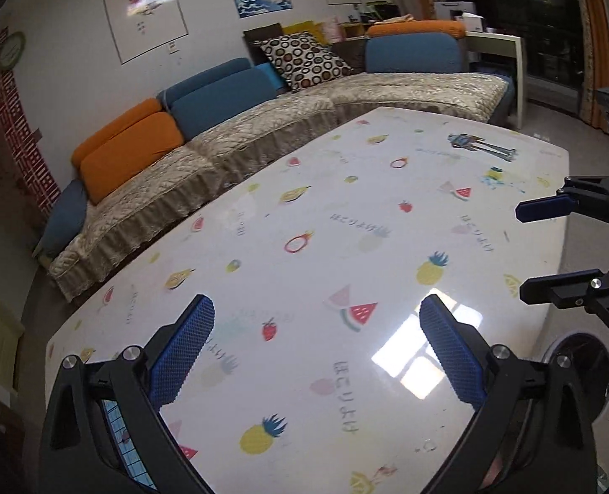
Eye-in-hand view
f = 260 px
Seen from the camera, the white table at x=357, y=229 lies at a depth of 403 mm.
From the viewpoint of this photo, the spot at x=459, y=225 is 343 mm away.
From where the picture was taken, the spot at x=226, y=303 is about 367 mm away.
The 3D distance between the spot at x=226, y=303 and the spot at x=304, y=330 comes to 133 mm.
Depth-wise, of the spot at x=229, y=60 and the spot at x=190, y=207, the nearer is the spot at x=190, y=207.
